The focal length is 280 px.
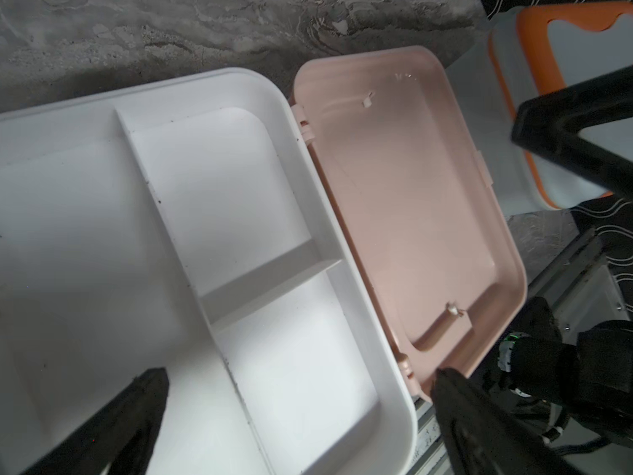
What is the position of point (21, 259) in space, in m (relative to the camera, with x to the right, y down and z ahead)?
(-0.142, 0.010, 0.129)

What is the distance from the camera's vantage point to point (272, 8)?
30.2 centimetres

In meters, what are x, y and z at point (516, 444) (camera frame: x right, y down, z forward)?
(0.044, 0.043, 0.066)

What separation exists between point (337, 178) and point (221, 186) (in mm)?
71

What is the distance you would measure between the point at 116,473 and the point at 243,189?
0.133 metres

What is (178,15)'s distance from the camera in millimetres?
258

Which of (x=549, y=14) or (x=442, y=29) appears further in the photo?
(x=442, y=29)

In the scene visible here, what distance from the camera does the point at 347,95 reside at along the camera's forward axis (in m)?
0.195

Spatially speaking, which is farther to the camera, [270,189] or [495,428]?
[270,189]

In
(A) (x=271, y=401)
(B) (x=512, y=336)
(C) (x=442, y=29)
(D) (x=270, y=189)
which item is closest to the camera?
(A) (x=271, y=401)

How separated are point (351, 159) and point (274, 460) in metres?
0.170

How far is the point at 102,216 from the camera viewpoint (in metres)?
0.150

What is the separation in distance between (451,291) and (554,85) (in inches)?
6.64

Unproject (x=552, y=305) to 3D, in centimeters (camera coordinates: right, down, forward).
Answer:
(34.9, 9.4, 44.0)

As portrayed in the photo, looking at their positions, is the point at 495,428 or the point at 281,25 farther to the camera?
the point at 281,25

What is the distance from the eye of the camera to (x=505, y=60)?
231 millimetres

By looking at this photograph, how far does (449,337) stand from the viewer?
0.640 ft

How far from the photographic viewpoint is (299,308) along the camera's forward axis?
0.576 feet

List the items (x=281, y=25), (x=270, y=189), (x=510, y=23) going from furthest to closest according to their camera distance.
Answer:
(x=281, y=25)
(x=510, y=23)
(x=270, y=189)

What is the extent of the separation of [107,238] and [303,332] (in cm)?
12.1

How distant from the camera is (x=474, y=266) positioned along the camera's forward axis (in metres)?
0.241

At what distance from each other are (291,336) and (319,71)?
0.508 feet

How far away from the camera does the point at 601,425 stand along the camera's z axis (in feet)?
0.940
